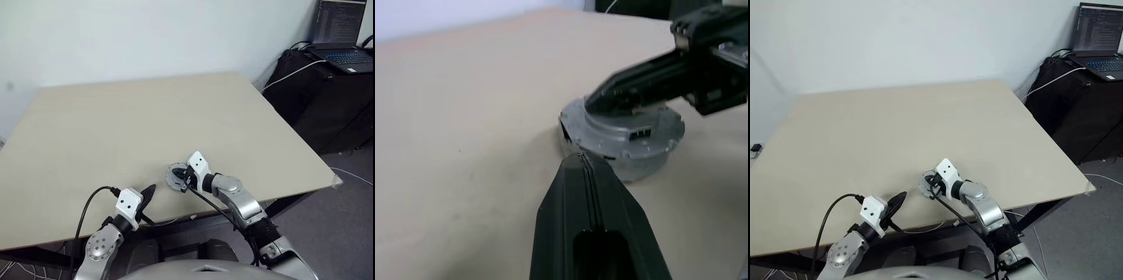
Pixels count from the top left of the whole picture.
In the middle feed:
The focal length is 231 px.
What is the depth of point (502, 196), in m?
0.161
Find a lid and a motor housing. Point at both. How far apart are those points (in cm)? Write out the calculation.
Lid: pixel (623, 126), depth ≈ 16.4 cm
Motor housing: pixel (638, 165), depth ≈ 15.6 cm
Difference in the image plane ≈ 2.9 cm
Depth difference = 16.4 - 15.6 = 0.8 cm
Distance = sqrt(difference in the image plane^2 + depth difference^2) = sqrt(2.9^2 + 0.8^2) = 3.0 cm
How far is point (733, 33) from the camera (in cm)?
12.3
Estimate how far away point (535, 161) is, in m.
0.190
